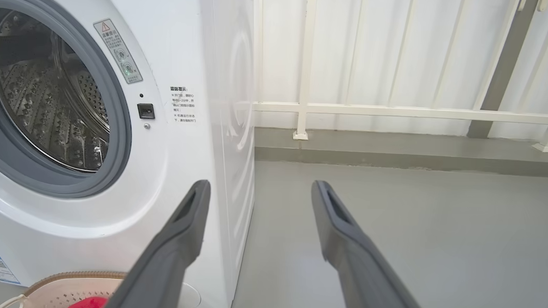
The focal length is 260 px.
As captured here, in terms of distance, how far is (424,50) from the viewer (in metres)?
1.217

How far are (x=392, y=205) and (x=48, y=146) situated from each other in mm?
1096

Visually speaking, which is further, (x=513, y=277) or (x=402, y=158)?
(x=402, y=158)

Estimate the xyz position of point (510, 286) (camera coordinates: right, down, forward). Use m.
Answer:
(0.601, 0.339, 0.657)

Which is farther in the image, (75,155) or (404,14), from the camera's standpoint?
(404,14)

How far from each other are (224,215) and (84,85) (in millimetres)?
633

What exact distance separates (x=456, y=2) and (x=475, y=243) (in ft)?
3.198

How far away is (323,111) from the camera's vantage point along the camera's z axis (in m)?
1.285

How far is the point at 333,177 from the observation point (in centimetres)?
113.6

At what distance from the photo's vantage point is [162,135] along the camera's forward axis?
36.8cm

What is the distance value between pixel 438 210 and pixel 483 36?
0.849 metres

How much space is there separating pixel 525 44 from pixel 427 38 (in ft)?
1.480

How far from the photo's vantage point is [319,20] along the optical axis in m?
1.200

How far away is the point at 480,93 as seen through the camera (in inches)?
51.20

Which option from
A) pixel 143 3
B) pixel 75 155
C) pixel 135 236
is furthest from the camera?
pixel 75 155

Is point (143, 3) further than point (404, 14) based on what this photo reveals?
No

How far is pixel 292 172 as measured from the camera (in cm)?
116.3

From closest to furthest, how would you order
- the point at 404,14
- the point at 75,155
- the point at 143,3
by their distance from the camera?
1. the point at 143,3
2. the point at 75,155
3. the point at 404,14

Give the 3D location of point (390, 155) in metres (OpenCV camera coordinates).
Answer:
(0.522, 0.008, 1.208)

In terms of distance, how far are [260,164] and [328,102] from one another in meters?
0.477

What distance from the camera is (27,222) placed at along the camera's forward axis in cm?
44.8

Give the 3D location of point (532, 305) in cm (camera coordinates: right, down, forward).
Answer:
(61.6, 36.0, 60.7)

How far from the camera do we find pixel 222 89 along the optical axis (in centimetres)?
39.0
